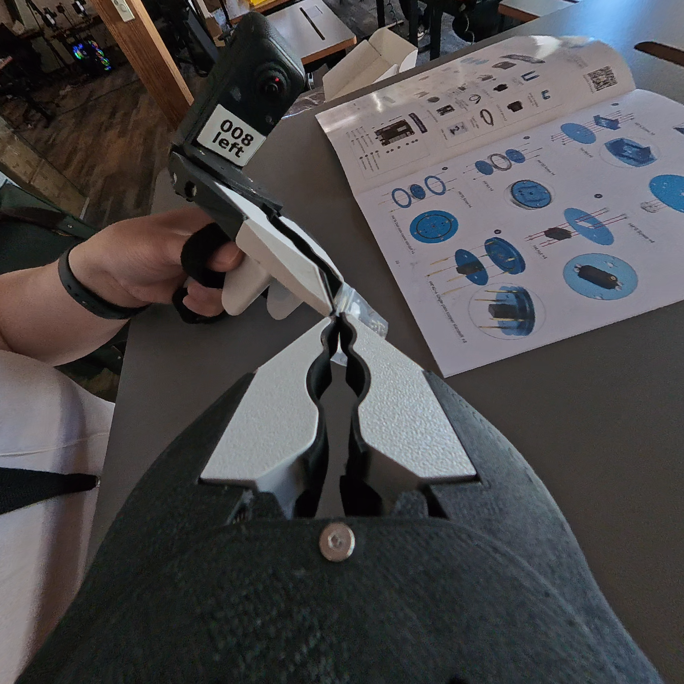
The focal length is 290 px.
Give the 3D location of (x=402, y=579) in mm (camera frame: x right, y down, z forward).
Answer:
(10, 38, 46)

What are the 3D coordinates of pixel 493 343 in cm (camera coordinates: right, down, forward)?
(9.8, 0.1, 18.5)

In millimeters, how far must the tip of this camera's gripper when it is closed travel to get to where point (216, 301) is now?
116

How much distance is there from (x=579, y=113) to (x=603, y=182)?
101 millimetres

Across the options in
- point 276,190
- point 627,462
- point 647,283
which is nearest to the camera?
point 627,462

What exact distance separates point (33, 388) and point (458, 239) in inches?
14.09

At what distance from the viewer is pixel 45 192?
267.0cm

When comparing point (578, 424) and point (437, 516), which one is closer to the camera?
point (437, 516)

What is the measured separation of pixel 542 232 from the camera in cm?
21.9

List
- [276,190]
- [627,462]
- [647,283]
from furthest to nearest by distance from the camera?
[276,190] > [647,283] > [627,462]

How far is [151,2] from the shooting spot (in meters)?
3.882

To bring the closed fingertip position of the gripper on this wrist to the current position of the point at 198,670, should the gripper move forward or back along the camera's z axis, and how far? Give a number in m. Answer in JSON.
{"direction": "back", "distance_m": 0.116}

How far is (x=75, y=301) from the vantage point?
0.239 m

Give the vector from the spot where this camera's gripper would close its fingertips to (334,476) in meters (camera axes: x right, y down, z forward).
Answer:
(-0.003, 0.092, 0.014)

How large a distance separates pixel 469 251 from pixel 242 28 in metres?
0.200

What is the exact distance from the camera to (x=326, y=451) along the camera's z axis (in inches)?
6.78

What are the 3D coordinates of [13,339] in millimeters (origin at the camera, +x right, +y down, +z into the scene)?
(-295, -2, 257)

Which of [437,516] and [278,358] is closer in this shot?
[437,516]

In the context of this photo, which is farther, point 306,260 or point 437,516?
point 306,260

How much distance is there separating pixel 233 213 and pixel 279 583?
15.4 cm

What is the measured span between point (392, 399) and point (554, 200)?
0.825 ft

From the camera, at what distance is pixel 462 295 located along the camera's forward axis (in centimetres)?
20.7

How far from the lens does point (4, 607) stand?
0.167 meters

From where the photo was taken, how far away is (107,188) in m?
3.176

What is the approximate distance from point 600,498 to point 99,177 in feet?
15.850

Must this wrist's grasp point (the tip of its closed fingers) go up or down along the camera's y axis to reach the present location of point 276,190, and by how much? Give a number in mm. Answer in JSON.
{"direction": "up", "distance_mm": 159}

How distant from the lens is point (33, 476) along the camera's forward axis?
0.192m
